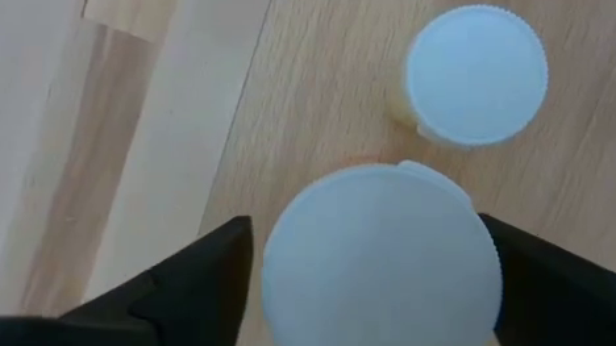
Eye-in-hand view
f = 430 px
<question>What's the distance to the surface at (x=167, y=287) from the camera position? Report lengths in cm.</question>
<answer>approx. 6.9 centimetres</answer>
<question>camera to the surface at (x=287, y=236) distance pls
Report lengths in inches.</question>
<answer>approx. 3.1 inches</answer>
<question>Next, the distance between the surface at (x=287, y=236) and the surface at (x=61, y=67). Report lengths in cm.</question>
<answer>approx. 17.2 centimetres</answer>
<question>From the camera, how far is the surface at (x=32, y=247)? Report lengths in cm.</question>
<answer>approx. 20.7 centimetres</answer>
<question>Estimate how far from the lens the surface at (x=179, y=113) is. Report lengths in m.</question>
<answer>approx. 0.195 metres</answer>
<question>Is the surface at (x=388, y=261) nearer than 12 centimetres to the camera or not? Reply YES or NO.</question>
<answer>YES</answer>
